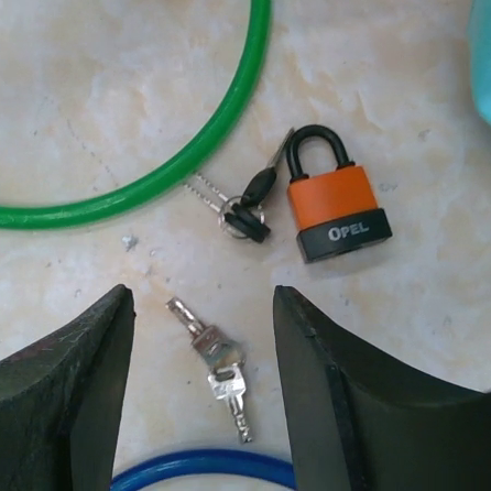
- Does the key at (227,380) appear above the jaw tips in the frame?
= no
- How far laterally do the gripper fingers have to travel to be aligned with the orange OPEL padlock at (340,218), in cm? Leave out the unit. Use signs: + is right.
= 6.5
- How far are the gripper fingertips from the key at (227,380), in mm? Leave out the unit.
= 115
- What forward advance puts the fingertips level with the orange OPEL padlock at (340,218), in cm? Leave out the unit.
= 7.8
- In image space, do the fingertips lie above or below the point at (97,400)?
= above
